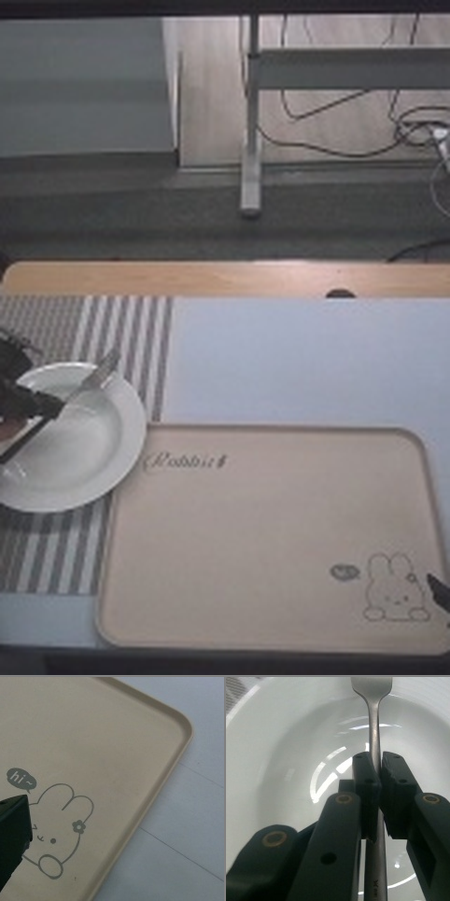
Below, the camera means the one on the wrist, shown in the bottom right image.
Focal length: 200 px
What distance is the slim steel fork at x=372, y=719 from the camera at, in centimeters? 12.2
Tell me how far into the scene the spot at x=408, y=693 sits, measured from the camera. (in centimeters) 13.9
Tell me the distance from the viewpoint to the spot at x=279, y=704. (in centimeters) 12.9
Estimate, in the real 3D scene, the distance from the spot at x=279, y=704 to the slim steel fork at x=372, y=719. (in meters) 0.058
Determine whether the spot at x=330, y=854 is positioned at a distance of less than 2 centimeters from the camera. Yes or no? no
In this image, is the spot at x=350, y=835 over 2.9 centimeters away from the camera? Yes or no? yes
